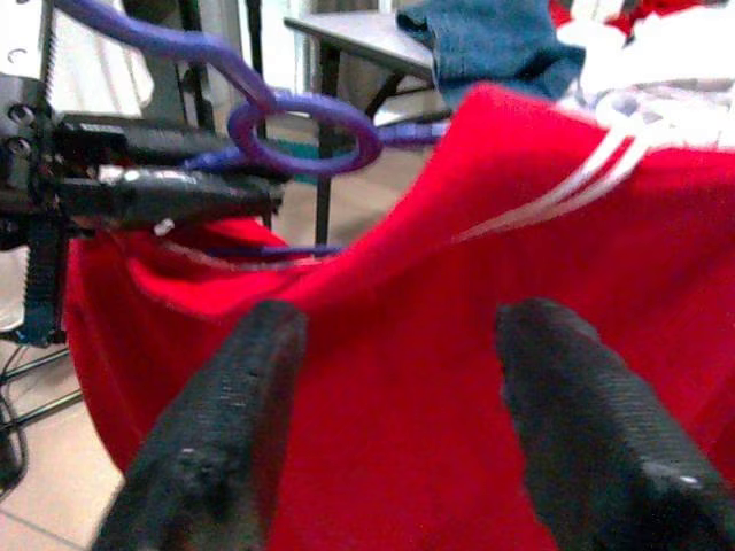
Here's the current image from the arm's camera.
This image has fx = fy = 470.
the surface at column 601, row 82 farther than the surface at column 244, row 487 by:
0.454 meters
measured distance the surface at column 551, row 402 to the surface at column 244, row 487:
0.048 meters
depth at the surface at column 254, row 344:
0.078 meters
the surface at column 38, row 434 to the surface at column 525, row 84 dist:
1.033 meters
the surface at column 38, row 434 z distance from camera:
0.885 meters
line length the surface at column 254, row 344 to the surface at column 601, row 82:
0.563 meters
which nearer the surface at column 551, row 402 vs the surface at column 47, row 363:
the surface at column 551, row 402
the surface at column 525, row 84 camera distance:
0.563 meters
